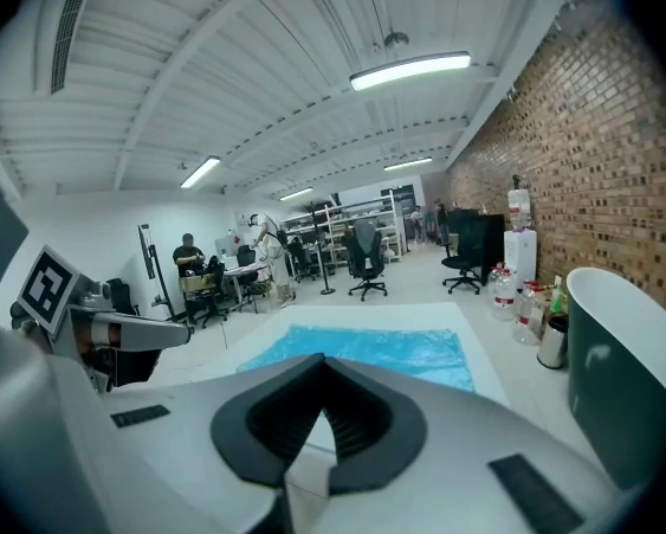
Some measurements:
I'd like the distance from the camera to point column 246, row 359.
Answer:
50.8 centimeters
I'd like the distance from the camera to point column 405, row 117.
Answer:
236.9 centimeters
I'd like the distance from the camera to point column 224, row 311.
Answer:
286.5 centimeters
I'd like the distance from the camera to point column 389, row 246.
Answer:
476.9 centimeters
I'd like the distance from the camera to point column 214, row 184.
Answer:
361.3 centimeters
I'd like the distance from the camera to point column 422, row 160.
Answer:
355.9 centimeters
